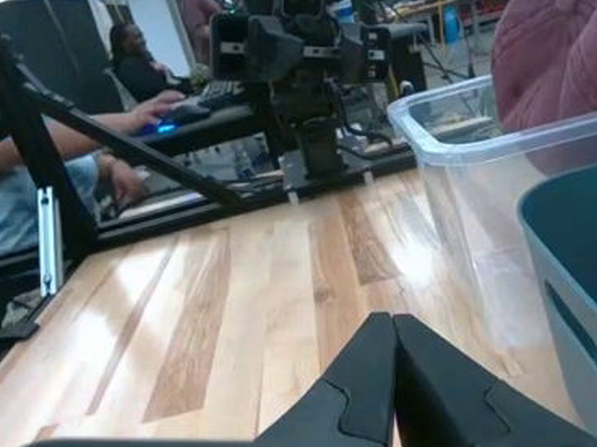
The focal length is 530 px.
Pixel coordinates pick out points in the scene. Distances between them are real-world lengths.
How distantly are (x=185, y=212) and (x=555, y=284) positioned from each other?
61.1 centimetres

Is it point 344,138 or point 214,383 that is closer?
point 214,383

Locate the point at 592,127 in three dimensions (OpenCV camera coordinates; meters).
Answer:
(0.161, -0.053, 0.276)

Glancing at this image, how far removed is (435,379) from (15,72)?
2.467 feet

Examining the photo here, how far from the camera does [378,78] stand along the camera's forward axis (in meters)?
0.558

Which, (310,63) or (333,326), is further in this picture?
(310,63)

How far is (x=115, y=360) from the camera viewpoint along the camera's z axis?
18.71 inches

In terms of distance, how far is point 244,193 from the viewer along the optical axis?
758 mm

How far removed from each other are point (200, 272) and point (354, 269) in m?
0.190

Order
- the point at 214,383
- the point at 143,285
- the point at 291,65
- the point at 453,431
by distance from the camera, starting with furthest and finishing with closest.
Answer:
the point at 143,285 → the point at 291,65 → the point at 214,383 → the point at 453,431

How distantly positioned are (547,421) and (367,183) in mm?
669

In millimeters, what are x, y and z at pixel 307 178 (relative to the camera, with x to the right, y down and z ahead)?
(14, -62, 735)

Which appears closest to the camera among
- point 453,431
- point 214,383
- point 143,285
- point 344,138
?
point 453,431

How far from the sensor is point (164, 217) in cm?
78.0

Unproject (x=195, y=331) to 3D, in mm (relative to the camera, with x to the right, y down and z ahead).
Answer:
(-93, 98, 483)

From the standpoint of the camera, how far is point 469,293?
15.64 inches

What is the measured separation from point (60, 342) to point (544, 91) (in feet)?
1.625

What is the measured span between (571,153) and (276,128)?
0.485 meters

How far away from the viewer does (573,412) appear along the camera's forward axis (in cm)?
27.7

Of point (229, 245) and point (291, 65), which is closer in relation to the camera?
point (291, 65)

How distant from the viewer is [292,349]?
414 mm

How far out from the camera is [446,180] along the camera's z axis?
1.029ft

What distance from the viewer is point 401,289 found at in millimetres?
449
